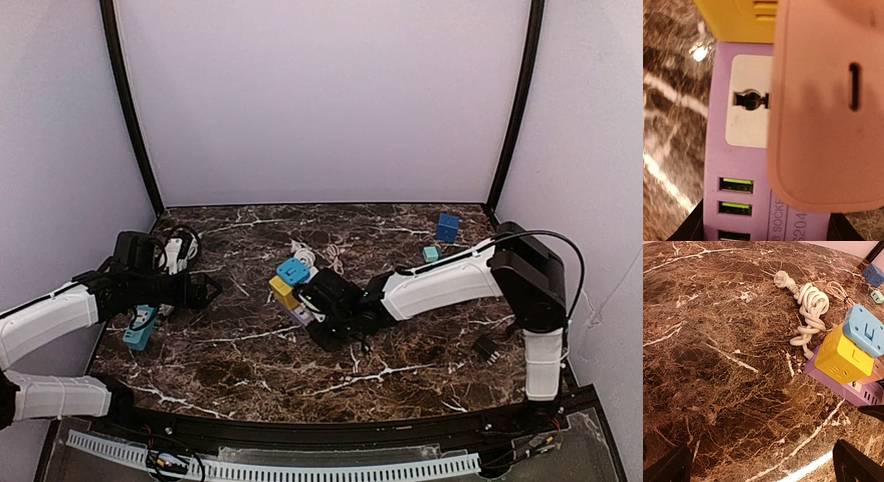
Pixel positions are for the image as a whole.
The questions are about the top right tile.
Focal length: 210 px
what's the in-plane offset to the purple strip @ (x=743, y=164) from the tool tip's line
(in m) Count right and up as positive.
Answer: -0.008, +0.036
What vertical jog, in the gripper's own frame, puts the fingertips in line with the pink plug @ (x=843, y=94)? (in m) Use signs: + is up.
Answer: +0.069
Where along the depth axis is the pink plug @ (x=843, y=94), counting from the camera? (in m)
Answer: 0.045
